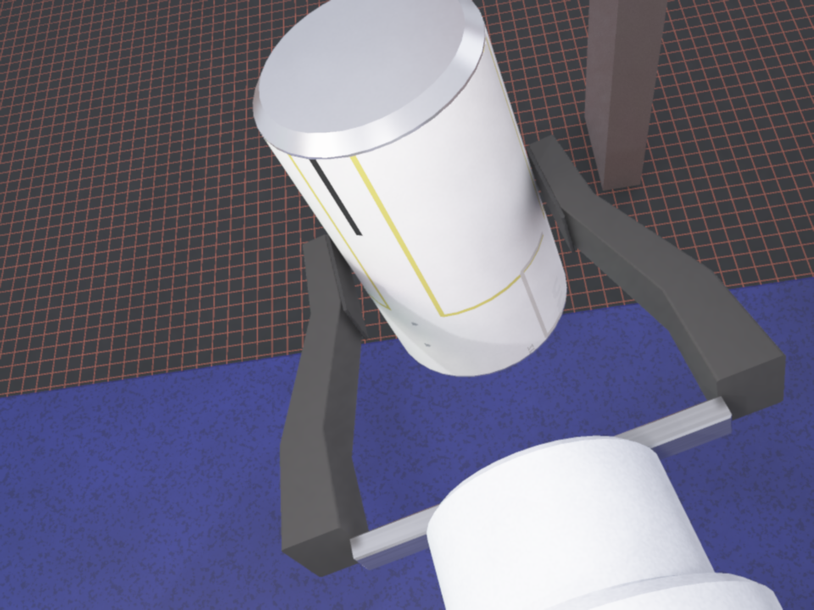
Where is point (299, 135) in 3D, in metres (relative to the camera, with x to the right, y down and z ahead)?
(-0.027, -0.042, 0.200)

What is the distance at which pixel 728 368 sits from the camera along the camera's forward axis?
18.1cm

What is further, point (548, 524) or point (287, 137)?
point (287, 137)

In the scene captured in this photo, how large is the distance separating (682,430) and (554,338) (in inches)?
11.81

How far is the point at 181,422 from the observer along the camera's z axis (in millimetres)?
498

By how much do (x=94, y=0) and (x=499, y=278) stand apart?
2.041 meters

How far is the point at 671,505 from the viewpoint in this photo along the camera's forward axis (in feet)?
0.550

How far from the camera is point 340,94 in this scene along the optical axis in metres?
0.203

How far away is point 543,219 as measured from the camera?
259 millimetres

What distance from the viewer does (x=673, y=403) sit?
0.452 m

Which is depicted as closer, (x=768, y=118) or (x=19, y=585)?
(x=19, y=585)

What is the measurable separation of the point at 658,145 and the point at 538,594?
4.803 ft

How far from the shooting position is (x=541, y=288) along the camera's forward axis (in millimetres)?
264

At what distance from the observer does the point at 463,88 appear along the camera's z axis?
196mm

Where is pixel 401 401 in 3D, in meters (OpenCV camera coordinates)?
(-0.003, 0.057, 0.480)

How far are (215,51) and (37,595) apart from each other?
156.1cm

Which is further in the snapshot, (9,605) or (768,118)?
(768,118)
